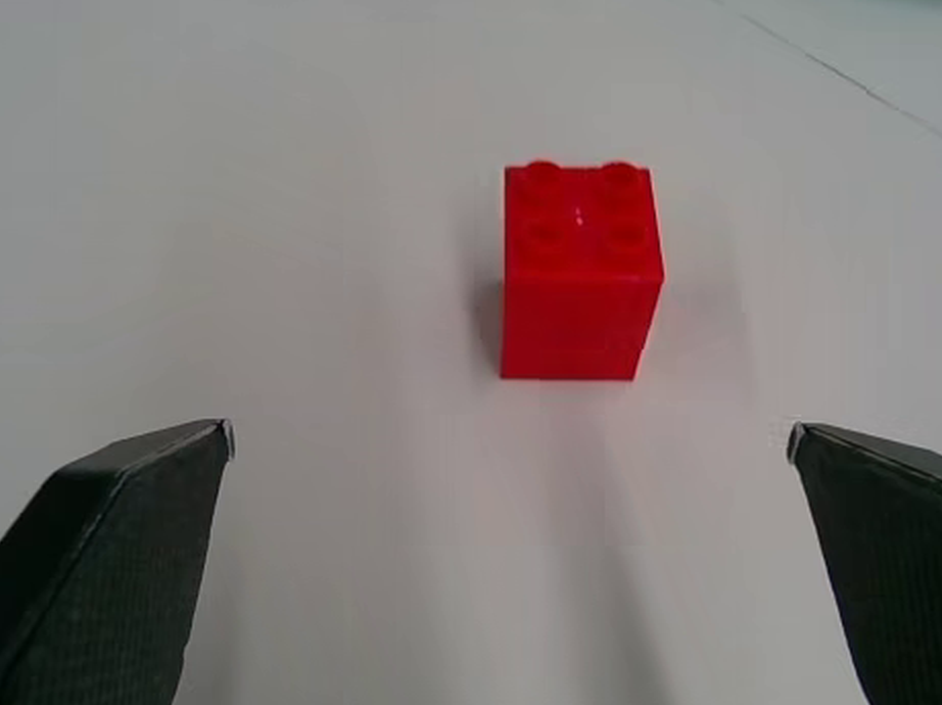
1. need width of the red cube
Report lengths in centimetres.
3.1
2. How long does the red cube measure from end to end (centimetres)?
4.7
